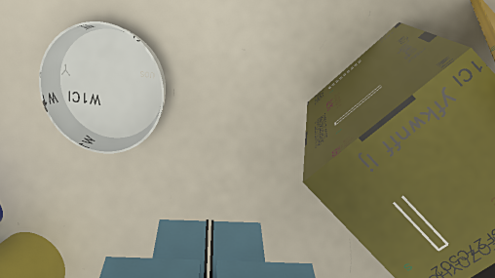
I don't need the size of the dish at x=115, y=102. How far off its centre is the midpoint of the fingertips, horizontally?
about 14.2 cm
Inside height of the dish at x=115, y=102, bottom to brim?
about 2.3 cm
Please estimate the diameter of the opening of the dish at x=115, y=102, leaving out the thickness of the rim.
about 10.7 cm
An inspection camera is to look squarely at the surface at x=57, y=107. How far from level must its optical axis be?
about 14 degrees
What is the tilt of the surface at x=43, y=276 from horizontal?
about 89 degrees
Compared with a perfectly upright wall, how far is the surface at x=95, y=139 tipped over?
about 15 degrees
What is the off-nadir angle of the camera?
about 18 degrees
